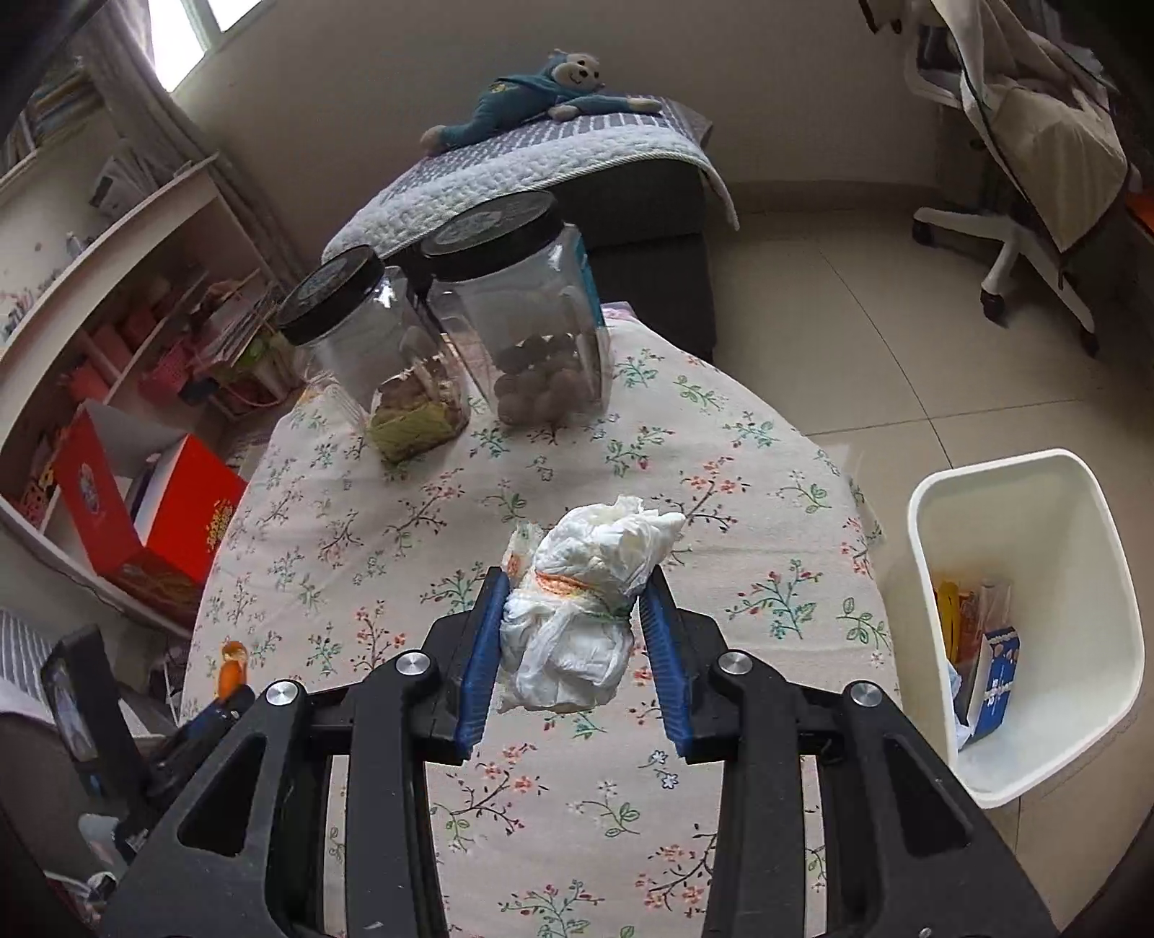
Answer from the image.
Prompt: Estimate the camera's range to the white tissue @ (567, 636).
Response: approximately 3.9 inches

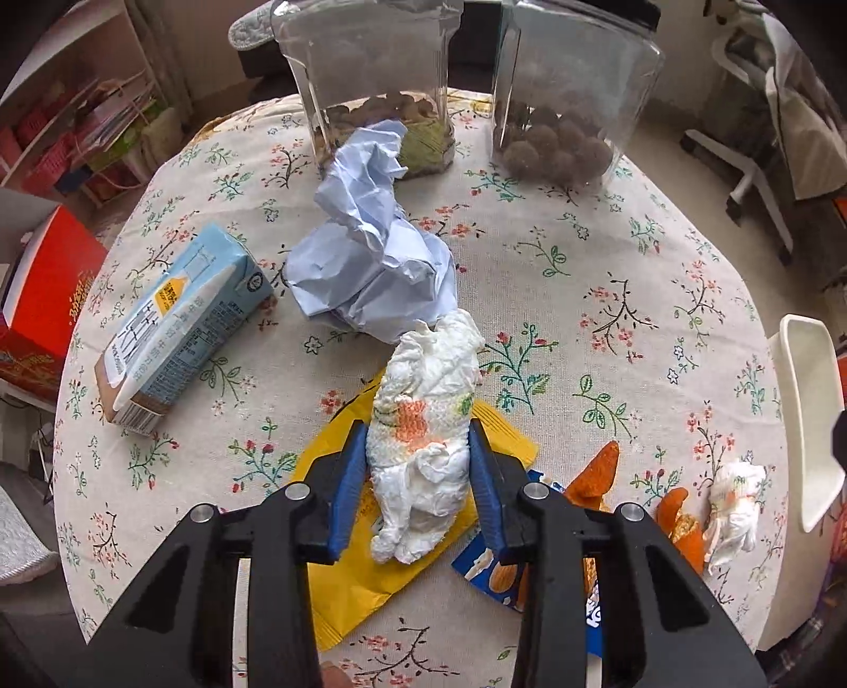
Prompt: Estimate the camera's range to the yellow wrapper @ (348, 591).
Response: approximately 4.1 inches

